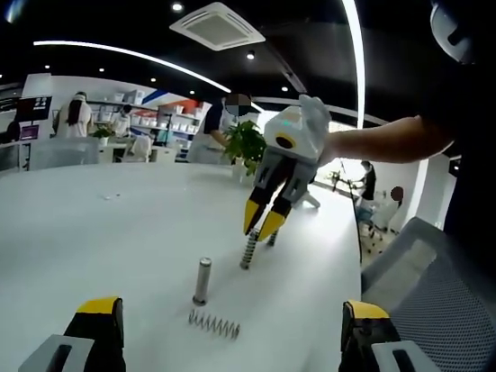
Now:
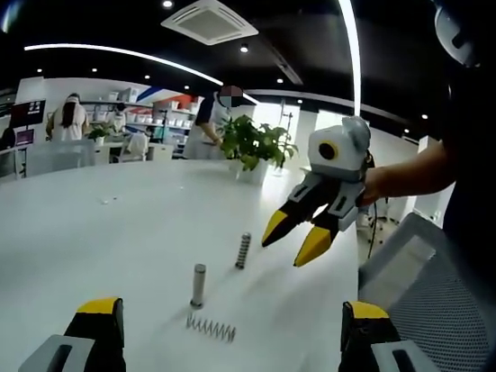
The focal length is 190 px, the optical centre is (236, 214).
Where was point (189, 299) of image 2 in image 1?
[191, 295]
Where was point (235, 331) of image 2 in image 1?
[239, 329]
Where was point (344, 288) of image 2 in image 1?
[347, 289]
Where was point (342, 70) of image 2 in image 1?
[346, 79]
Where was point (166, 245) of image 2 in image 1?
[169, 242]
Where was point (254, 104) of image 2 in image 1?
[259, 112]
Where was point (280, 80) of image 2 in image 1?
[285, 88]
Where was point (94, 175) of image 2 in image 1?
[97, 172]
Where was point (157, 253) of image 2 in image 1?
[160, 249]
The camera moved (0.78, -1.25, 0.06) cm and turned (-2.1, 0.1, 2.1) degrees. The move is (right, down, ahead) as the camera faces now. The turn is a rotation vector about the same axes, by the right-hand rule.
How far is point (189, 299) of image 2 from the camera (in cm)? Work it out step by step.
In image 1: (191, 295)
Lens distortion: too large to triangulate
Depth ≈ 20.8 cm
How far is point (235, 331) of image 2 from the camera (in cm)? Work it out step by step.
In image 1: (239, 329)
Lens distortion: too large to triangulate
Depth ≈ 17.6 cm
